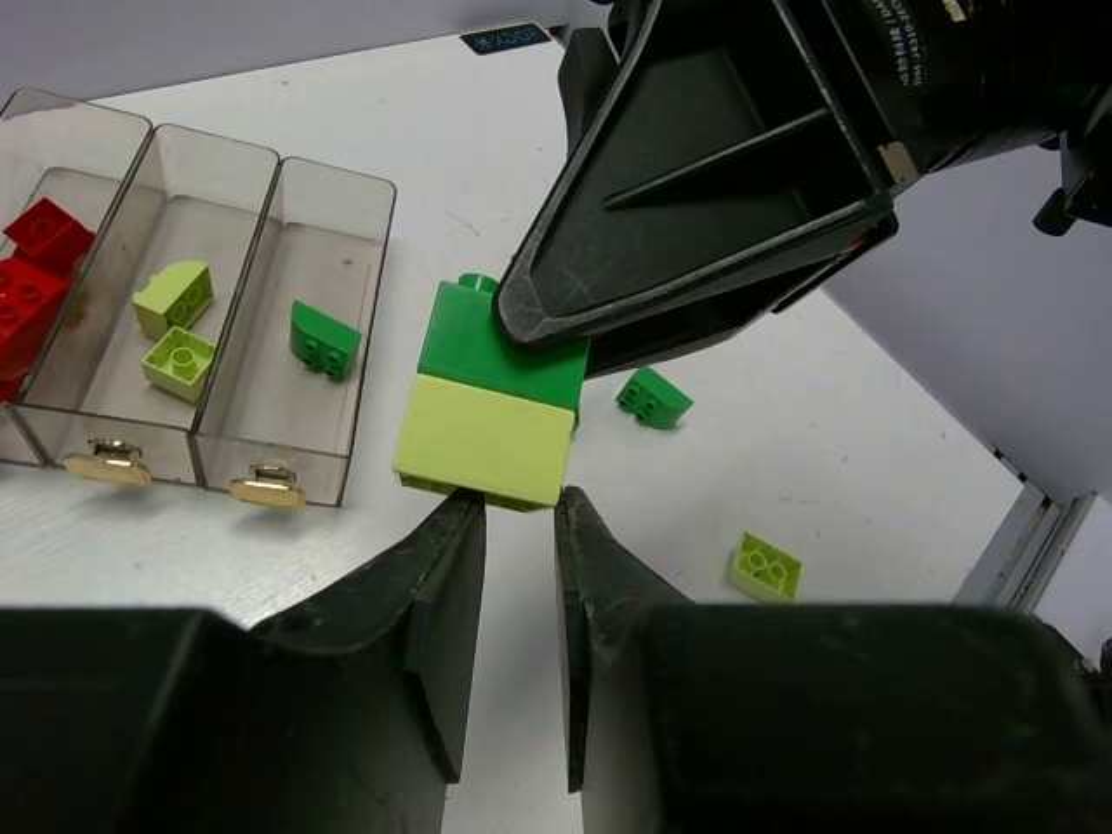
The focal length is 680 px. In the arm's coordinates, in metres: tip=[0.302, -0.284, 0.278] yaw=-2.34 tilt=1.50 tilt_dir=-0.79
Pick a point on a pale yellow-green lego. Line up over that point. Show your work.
Pale yellow-green lego: at (496, 443)
Where the gripper would land: (518, 500)
Error right in the picture: about -0.011 m
Error up in the picture: about -0.003 m
Picture right, in the arm's axes = (cos(yaw), sin(yaw)) = (cos(-2.34), sin(-2.34)) = (-0.696, -0.718)
Picture up, in the arm's axes = (-sin(yaw), cos(yaw)) = (0.718, -0.696)
Move = error right * picture right + error up * picture up = -0.011 * (-0.696, -0.718) + (-0.003) * (0.718, -0.696) = (0.006, 0.010) m
New position = tip + move = (0.302, -0.284) + (0.006, 0.010) = (0.308, -0.274) m
Length of the move = sqrt(0.006^2 + 0.010^2) = 0.012 m
Lined up before moving (within 0.02 m)? 0.012 < 0.02, so yes
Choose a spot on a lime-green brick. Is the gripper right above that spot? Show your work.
Lime-green brick: at (176, 296)
Where the gripper would land: (518, 500)
Error right in the picture: about -0.158 m
Error up in the picture: about 0.223 m
Picture right, in the arm's axes = (cos(yaw), sin(yaw)) = (cos(-2.34), sin(-2.34)) = (-0.696, -0.718)
Picture up, in the arm's axes = (-sin(yaw), cos(yaw)) = (0.718, -0.696)
Move = error right * picture right + error up * picture up = -0.158 * (-0.696, -0.718) + 0.223 * (0.718, -0.696) = (0.270, -0.042) m
New position = tip + move = (0.302, -0.284) + (0.270, -0.042) = (0.572, -0.326) m
Length of the move = sqrt(0.270^2 + (-0.042)^2) = 0.273 m
Lined up (within 0.02 m)? 0.273 >= 0.02, so no
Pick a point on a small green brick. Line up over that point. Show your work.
Small green brick: at (176, 365)
Where the gripper would land: (518, 500)
Error right in the picture: about -0.146 m
Error up in the picture: about 0.181 m
Picture right, in the arm's axes = (cos(yaw), sin(yaw)) = (cos(-2.34), sin(-2.34)) = (-0.696, -0.718)
Picture up, in the arm's axes = (-sin(yaw), cos(yaw)) = (0.718, -0.696)
Move = error right * picture right + error up * picture up = -0.146 * (-0.696, -0.718) + 0.181 * (0.718, -0.696) = (0.232, -0.021) m
New position = tip + move = (0.302, -0.284) + (0.232, -0.021) = (0.534, -0.305) m
Length of the move = sqrt(0.232^2 + (-0.021)^2) = 0.233 m
Lined up before moving (within 0.02 m)? 0.233 >= 0.02, so no
